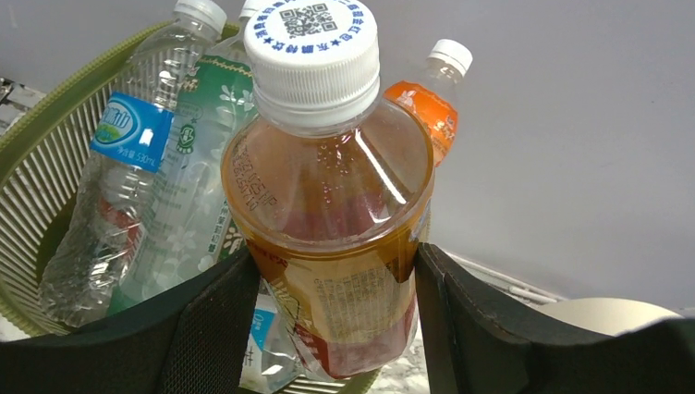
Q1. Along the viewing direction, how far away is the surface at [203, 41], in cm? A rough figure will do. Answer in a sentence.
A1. The z-distance from the camera to the surface at [203, 41] is 24 cm.

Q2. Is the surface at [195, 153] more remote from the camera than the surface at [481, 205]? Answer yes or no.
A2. no

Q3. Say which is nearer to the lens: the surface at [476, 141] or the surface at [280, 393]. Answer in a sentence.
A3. Between the surface at [476, 141] and the surface at [280, 393], the one more in the foreground is the surface at [280, 393].

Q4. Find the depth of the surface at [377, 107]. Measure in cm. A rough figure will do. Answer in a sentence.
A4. The camera is separated from the surface at [377, 107] by 11 cm.

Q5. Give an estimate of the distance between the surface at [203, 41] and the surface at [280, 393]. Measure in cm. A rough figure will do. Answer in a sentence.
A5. From the surface at [203, 41] to the surface at [280, 393] it is 24 cm.

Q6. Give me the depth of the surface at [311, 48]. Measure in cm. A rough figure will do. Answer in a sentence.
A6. The surface at [311, 48] lies at roughly 9 cm from the camera.

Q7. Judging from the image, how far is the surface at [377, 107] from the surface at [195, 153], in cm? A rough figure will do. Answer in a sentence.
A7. The estimated distance from the surface at [195, 153] to the surface at [377, 107] is 13 cm.

